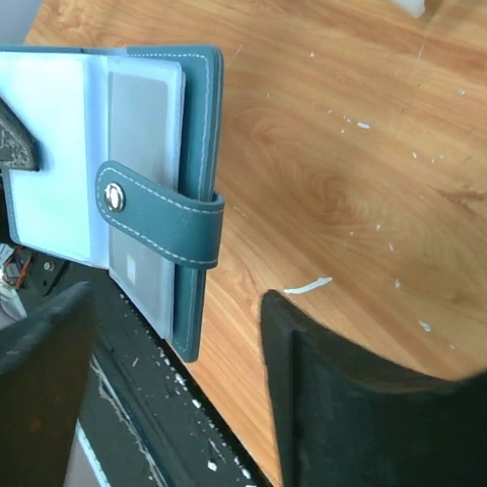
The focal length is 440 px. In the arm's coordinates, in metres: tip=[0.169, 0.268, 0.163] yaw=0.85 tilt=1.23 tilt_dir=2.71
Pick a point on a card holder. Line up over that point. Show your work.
Card holder: pixel (170, 218)
Going straight down, the gripper lands at: (177, 293)
Error right in the picture ≈ 0.015 m
Error up in the picture ≈ 0.019 m
Picture right, in the arm's axes = (cos(yaw), sin(yaw)) = (cos(0.85), sin(0.85)) = (0.660, 0.751)
Picture up, in the arm's axes = (-sin(yaw), cos(yaw)) = (-0.751, 0.660)
Move = error right * picture right + error up * picture up = 0.015 * (0.660, 0.751) + 0.019 * (-0.751, 0.660) = (-0.004, 0.024) m
Target = tip + move = (0.169, 0.268) + (-0.004, 0.024) = (0.165, 0.292) m
Distance to move = sqrt((-0.004)^2 + 0.024^2) = 0.024 m
Lined up before moving (within 0.02 m)? 0.024 >= 0.02, so no
